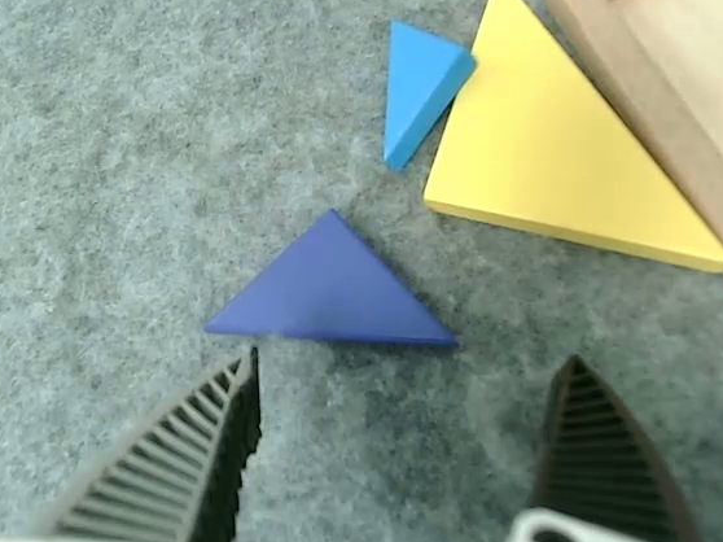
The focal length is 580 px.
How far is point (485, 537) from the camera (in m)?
0.133
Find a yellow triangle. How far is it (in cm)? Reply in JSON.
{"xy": [555, 160], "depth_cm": 14.4}
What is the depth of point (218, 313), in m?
0.158
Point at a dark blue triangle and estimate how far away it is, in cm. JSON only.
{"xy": [331, 293], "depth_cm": 14.8}
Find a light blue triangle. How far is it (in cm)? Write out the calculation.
Location: (419, 82)
Endpoints: (386, 94), (454, 98)
Apparent size = √((454 − 386)² + (98 − 94)²) = 68 px
Actual size ≈ 1.8 cm
Depth = focal length × actual size ÷ apparent size = 580 × 1.8 ÷ 68 = 15.4 cm
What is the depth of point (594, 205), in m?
0.139
